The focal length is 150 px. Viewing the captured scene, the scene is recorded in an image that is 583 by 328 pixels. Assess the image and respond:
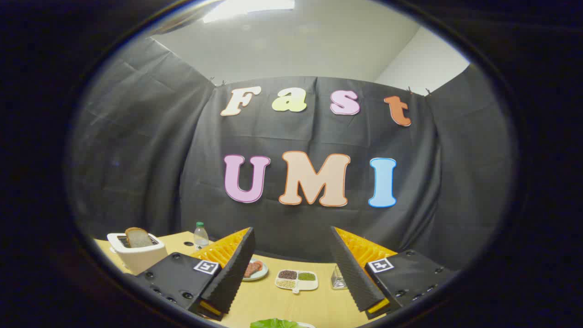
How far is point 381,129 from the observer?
2.500 ft

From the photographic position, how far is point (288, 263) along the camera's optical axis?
1.884 feet

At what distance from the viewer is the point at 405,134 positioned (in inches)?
28.55

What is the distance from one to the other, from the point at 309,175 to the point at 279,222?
12.69 inches

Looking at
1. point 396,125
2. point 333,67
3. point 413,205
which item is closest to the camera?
point 413,205

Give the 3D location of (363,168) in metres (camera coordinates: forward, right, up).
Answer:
(0.728, 0.380, -0.022)

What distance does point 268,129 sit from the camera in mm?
874

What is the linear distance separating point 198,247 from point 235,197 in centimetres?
42.2

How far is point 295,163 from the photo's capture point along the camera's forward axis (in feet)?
2.58

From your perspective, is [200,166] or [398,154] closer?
[398,154]

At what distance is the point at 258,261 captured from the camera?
524 mm

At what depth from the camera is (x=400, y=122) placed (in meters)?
0.76

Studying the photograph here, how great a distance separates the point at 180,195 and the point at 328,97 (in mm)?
1288

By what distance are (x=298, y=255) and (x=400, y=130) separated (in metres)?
1.05

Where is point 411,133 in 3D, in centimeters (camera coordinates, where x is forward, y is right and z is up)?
(71.8, 76.0, 23.8)

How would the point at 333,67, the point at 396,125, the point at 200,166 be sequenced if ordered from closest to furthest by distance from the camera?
the point at 396,125, the point at 200,166, the point at 333,67

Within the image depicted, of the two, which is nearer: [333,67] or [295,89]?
[295,89]

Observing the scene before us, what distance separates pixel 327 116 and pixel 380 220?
2.423ft

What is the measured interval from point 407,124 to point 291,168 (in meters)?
0.85

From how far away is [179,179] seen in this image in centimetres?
85.2

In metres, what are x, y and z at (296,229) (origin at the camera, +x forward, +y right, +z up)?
(0.711, 0.023, -0.389)

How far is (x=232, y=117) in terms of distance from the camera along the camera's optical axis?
95.8 cm

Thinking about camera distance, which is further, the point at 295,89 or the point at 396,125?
the point at 295,89
